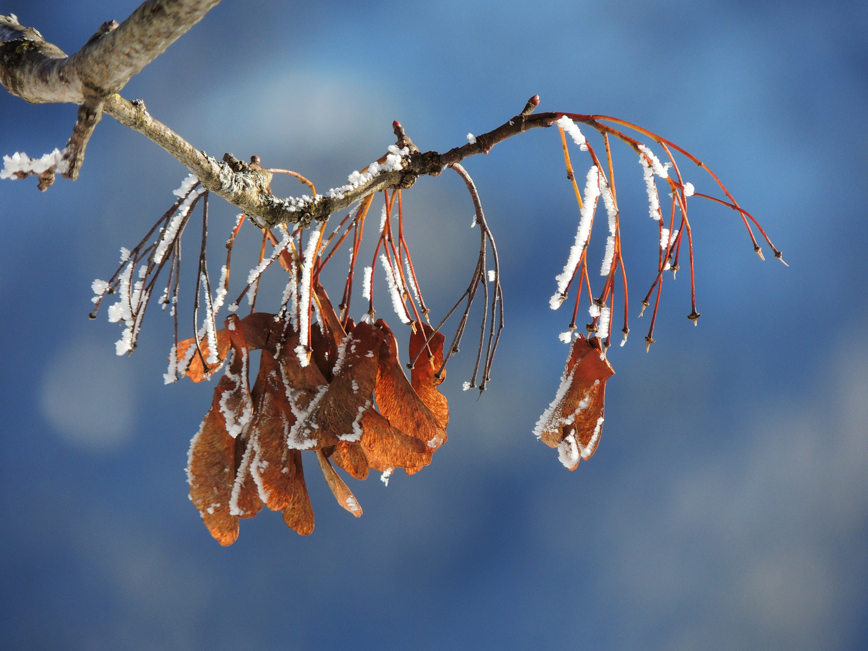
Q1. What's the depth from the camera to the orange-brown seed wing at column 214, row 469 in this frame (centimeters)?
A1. Approximately 13.1cm.

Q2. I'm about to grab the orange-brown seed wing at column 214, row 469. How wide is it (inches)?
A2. Just about 0.3in.

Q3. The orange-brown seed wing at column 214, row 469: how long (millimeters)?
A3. Probably 29mm.

